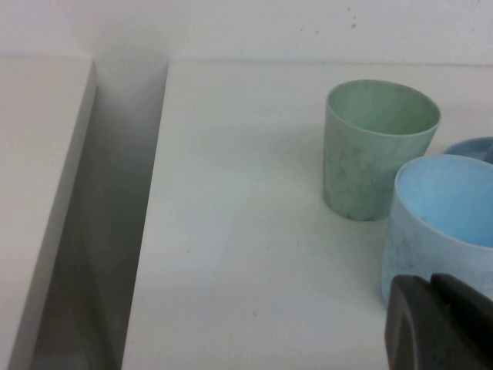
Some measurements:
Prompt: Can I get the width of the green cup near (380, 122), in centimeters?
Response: Close to 6.9cm.

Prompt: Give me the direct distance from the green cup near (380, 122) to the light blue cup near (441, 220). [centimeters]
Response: Roughly 10.1cm in a straight line.

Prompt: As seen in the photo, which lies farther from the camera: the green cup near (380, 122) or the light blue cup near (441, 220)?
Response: The green cup, I'd say.

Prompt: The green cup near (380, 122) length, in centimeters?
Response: Approximately 10.7cm.

